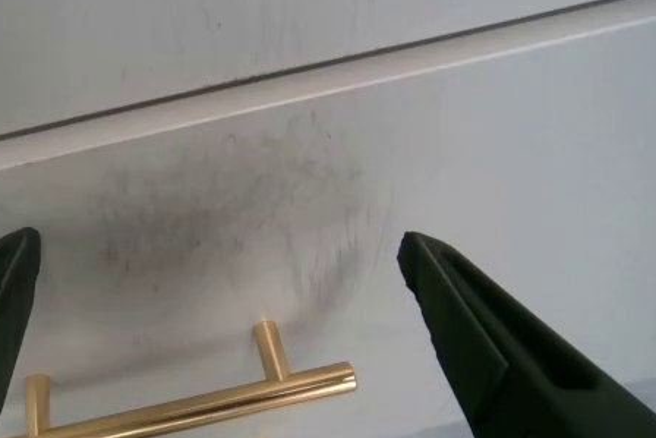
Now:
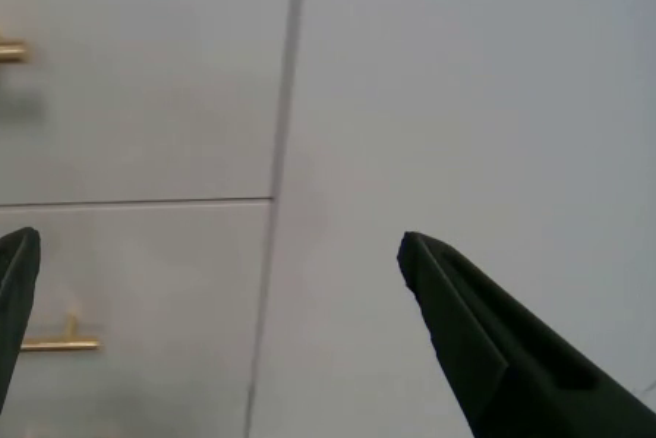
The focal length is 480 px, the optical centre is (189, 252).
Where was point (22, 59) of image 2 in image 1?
out of view
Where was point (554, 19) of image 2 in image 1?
out of view
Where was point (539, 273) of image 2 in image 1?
out of view
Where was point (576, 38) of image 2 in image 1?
out of view
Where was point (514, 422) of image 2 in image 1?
on the gripper
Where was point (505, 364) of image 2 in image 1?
on the gripper
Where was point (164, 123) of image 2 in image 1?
out of view
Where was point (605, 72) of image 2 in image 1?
out of view
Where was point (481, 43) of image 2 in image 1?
out of view
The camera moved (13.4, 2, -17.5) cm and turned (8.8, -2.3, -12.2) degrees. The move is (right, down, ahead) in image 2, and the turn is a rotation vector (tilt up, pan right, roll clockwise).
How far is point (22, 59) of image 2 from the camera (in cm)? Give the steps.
Match in image 1: out of view, so can't triangulate
Estimated depth ≈ 23.9 cm
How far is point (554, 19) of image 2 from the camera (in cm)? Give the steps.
Match in image 1: out of view, so can't triangulate
Estimated depth ≈ 25.2 cm
